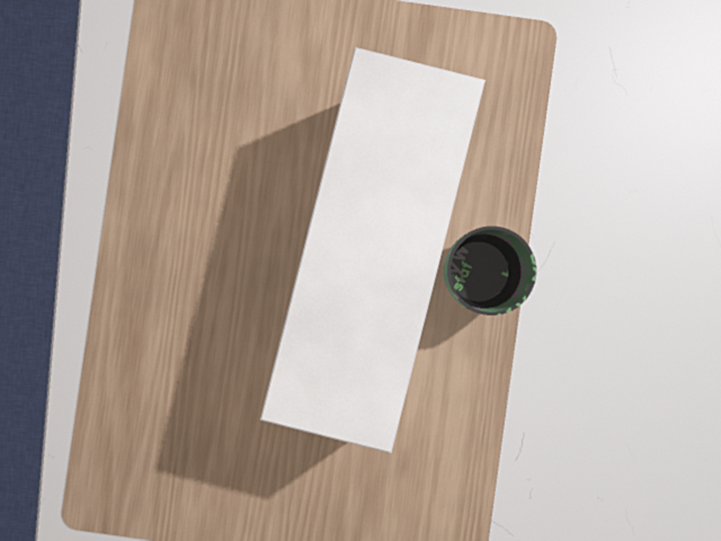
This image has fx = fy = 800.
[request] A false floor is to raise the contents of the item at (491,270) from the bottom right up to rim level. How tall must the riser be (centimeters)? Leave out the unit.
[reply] 4.9
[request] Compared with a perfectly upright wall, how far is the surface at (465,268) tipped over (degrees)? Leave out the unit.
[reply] 90
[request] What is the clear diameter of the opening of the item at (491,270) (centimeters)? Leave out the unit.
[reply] 4.4
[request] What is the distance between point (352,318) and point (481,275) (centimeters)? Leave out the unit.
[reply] 12.3
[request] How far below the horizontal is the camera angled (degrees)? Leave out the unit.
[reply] 89
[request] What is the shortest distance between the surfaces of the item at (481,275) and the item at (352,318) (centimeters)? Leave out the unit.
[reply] 0.9
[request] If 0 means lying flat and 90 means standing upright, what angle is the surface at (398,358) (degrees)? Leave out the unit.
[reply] 0
